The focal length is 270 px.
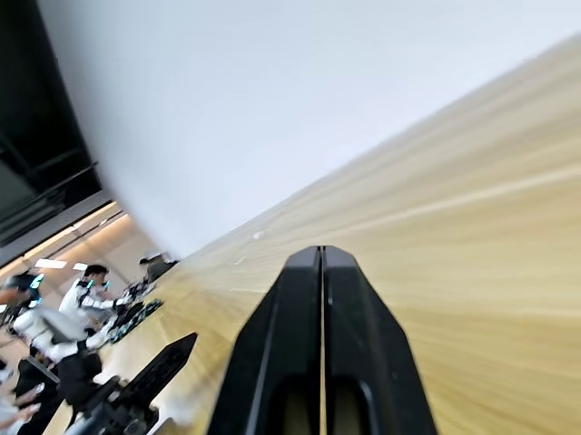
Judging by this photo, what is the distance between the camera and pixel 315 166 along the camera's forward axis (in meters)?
0.728

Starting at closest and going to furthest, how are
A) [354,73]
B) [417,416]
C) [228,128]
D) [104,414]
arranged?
[417,416] → [104,414] → [354,73] → [228,128]

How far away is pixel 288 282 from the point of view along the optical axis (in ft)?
0.236

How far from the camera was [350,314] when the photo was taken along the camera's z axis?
0.214 ft

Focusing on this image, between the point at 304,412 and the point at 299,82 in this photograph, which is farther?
the point at 299,82

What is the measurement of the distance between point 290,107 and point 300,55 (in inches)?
4.57

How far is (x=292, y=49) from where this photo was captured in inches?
23.34

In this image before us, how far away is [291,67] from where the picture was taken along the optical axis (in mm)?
617

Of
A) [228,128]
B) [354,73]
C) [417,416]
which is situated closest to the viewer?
[417,416]

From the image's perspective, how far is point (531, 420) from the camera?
0.085 meters

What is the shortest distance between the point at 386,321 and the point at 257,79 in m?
0.758

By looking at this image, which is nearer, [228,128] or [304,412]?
[304,412]

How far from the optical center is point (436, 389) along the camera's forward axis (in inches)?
4.59

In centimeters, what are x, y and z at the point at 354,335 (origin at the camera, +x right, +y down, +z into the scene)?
(1.3, 2.3, 6.2)

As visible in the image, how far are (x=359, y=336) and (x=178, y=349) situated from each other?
0.983 feet

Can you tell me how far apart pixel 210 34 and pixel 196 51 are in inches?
3.32

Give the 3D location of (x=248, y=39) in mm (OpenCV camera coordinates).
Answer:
(-112, -455, 649)

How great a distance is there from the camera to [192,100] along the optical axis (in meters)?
0.900

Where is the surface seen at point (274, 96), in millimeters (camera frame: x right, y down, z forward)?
(-53, -341, 691)

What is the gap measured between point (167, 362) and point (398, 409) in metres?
0.309

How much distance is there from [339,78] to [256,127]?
301mm

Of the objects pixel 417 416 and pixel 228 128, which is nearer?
pixel 417 416

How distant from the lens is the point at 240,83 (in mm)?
738
